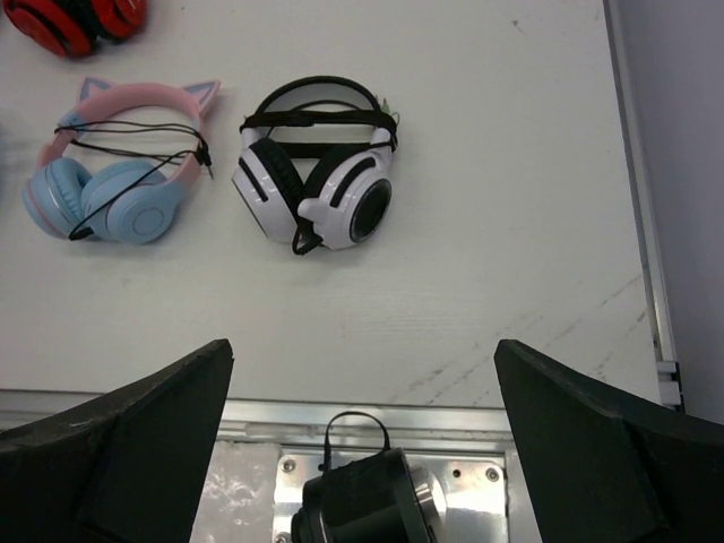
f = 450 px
The picture puts the spot at pixel (291, 377) at a depth of 43.0 cm.
For the spot at pixel (533, 503) versus the spot at pixel (253, 520), closer to the camera is the spot at pixel (533, 503).
The straight-line distance between the spot at pixel (393, 234) and the spot at pixel (253, 520) is 29.6 cm.
In this image, the depth of the spot at pixel (704, 386) is roughly 40.5 cm.
Comparing the spot at pixel (393, 234) and the spot at pixel (364, 183), the smaller distance from the camera belongs to the spot at pixel (364, 183).
